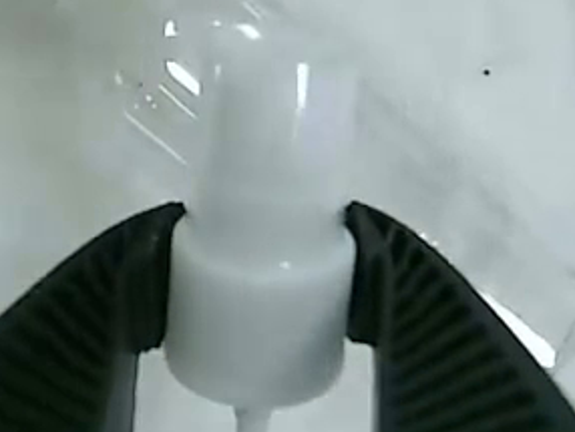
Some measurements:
Find which of the spot at pixel (521, 302) and the spot at pixel (183, 264) lies farther from the camera.
The spot at pixel (521, 302) is the more distant one.
Find which of the spot at pixel (425, 342) and the spot at pixel (477, 131) lies farther from the camera.
The spot at pixel (477, 131) is the more distant one.
Find which of the spot at pixel (306, 248) and the spot at pixel (121, 205) lies farther from the camera.
The spot at pixel (121, 205) is the more distant one.
In this photo, does the spot at pixel (25, 153) lie less than 0.077 metres from the point the shot was taken from?
nope
